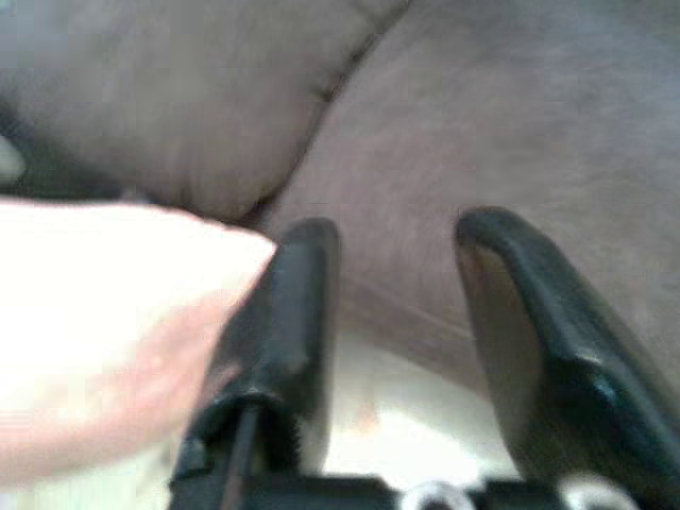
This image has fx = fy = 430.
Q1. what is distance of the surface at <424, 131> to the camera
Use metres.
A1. About 0.356 metres

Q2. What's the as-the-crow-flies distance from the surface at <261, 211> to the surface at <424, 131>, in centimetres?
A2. About 15.4 centimetres

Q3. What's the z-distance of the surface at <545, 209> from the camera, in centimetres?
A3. About 30.5 centimetres

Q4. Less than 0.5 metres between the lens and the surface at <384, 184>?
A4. Yes

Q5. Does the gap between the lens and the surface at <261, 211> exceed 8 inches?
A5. Yes

